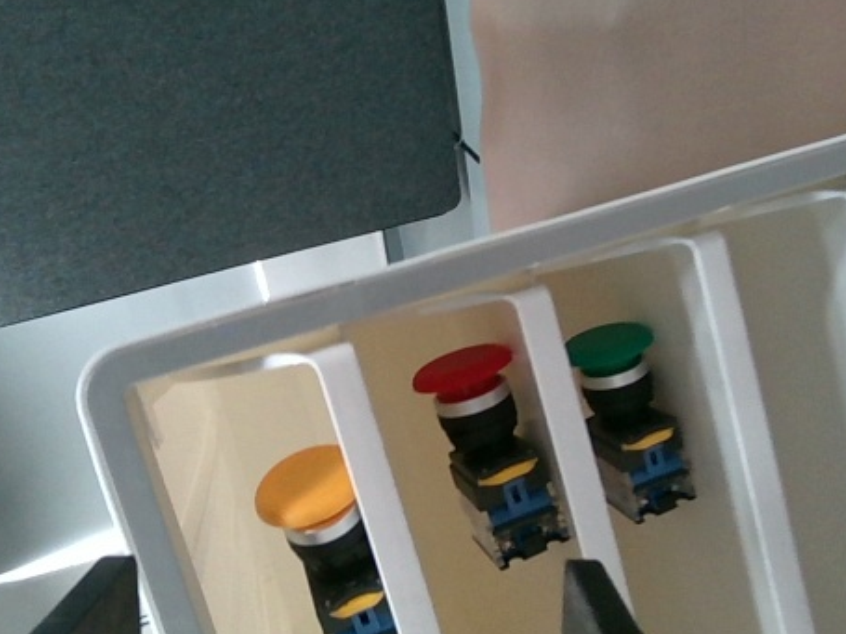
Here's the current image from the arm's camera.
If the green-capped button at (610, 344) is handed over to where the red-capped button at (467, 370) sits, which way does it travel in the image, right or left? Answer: left
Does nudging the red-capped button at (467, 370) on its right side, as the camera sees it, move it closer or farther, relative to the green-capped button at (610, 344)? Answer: farther
